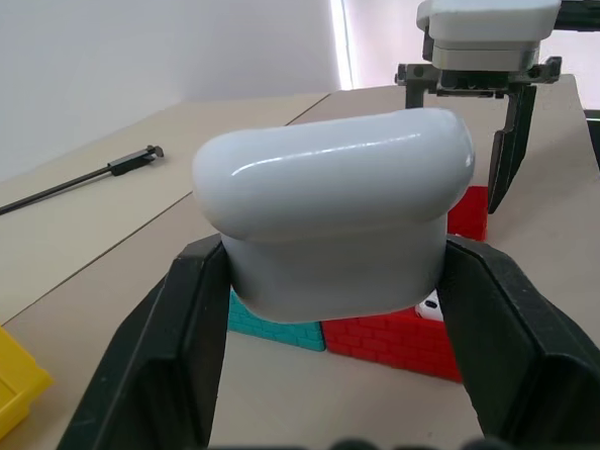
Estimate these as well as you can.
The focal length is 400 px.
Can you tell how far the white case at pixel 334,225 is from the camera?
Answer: 7.2 cm
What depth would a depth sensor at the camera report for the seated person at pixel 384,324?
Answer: No seated person visible
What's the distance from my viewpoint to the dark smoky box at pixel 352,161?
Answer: No dark smoky box in this image
